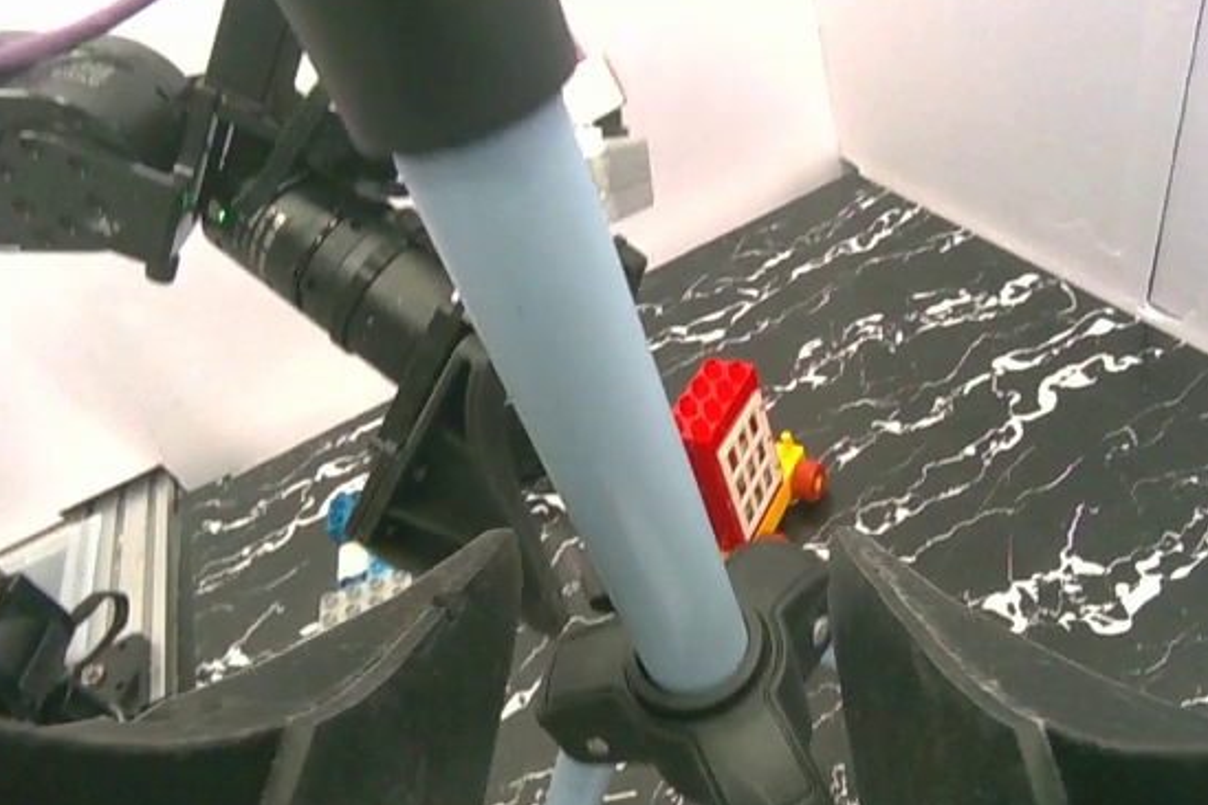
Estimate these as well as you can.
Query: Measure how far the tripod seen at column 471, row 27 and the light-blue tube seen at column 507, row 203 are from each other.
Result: About 1.9 cm
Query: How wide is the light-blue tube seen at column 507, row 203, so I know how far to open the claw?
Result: About 2.0 cm
